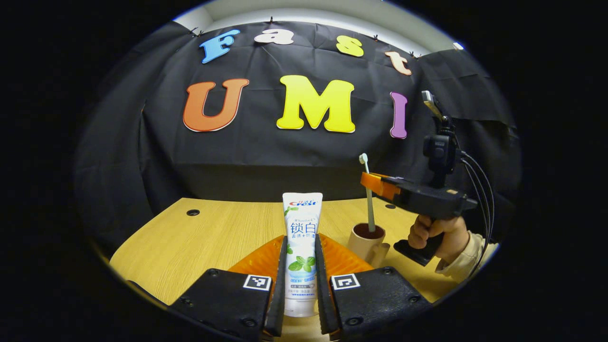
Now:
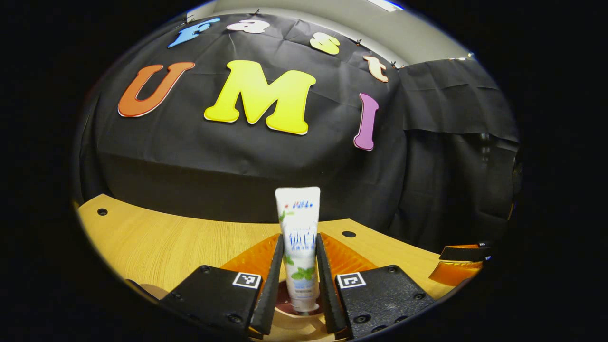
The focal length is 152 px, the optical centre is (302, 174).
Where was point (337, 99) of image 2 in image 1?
[373, 99]
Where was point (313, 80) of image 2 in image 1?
[352, 87]
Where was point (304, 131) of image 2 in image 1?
[352, 130]
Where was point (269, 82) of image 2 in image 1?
[319, 93]
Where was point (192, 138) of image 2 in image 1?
[271, 143]
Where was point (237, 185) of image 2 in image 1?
[310, 174]
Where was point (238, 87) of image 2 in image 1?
[296, 100]
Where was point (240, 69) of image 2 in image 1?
[292, 84]
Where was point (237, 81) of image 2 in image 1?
[294, 95]
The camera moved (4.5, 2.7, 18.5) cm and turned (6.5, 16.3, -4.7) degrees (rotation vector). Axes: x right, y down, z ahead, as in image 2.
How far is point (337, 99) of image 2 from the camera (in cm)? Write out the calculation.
Same point in image 1: (373, 99)
Lens distortion: too large to triangulate
Depth ≈ 54.7 cm
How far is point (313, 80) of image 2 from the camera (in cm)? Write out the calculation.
Same point in image 1: (352, 87)
Lens distortion: too large to triangulate
Depth ≈ 49.3 cm
